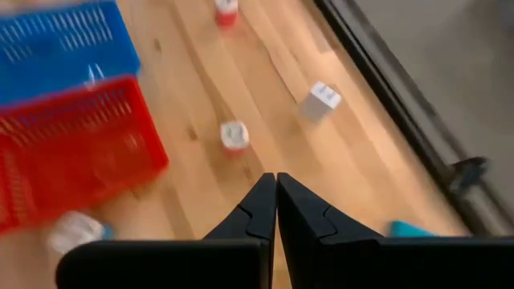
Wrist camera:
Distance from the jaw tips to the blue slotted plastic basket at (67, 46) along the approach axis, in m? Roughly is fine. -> The axial distance from the jaws to the blue slotted plastic basket at (67, 46) is 0.25 m.
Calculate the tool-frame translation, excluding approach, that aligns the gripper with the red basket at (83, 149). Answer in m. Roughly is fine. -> In the gripper frame, pointing the fingers straight at the red basket at (83, 149) calls for a shift of 0.20 m left and 0.05 m down.
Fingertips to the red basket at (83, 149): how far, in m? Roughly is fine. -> The gap from the gripper tips to the red basket at (83, 149) is around 0.27 m.
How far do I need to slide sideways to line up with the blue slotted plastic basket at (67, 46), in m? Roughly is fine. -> Seen from the wrist camera, the blue slotted plastic basket at (67, 46) is offset from the fingertips by 0.25 m left.
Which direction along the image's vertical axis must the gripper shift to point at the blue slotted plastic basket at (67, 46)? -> Judging by the wrist camera, the tool tip reaches alignment with the blue slotted plastic basket at (67, 46) by moving up.
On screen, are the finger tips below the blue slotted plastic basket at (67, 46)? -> Yes.
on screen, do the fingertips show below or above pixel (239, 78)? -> In the frame, the fingertips are below pixel (239, 78).
